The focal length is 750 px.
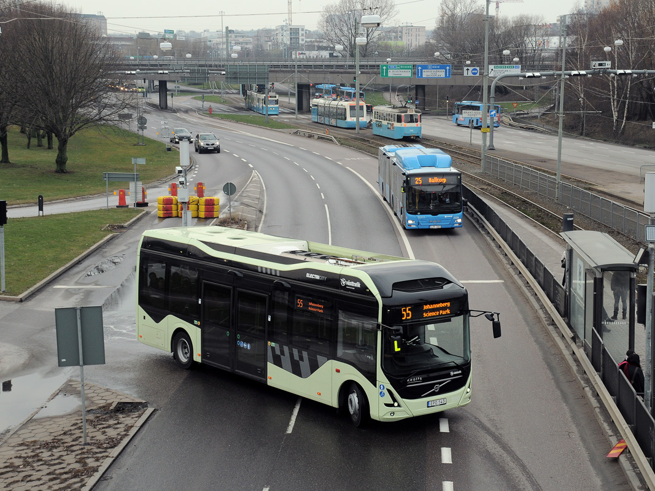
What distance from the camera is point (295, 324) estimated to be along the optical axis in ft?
46.7

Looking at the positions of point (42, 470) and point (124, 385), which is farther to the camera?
point (124, 385)

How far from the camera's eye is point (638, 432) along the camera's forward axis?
1196cm

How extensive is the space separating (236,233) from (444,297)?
6.31m

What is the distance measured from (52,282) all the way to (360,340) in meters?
15.3

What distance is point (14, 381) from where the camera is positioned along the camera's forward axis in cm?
1608

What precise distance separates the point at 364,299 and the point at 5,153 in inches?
1975

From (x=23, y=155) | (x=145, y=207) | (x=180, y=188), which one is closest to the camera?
(x=180, y=188)

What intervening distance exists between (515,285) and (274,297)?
12042 millimetres

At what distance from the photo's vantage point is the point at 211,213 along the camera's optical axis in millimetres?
36868

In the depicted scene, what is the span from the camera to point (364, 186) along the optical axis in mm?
46096

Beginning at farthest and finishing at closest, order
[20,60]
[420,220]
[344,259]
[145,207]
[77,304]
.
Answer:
[20,60] > [145,207] > [420,220] > [77,304] > [344,259]

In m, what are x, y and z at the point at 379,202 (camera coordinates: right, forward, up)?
(2.85, 40.59, 2.33)

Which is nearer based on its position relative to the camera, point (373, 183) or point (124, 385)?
point (124, 385)

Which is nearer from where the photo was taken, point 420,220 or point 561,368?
point 561,368

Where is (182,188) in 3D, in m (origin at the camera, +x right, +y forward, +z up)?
(-5.21, 26.78, 2.03)

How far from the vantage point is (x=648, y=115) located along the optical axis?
3057 inches

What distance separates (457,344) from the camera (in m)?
13.3

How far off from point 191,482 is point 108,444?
218 centimetres

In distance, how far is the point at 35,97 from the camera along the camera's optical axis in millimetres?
50948

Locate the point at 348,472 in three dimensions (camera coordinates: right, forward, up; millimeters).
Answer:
(336, 11621, -3548)

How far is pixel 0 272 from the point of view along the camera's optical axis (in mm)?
24406

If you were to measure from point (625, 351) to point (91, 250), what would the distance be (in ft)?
68.3
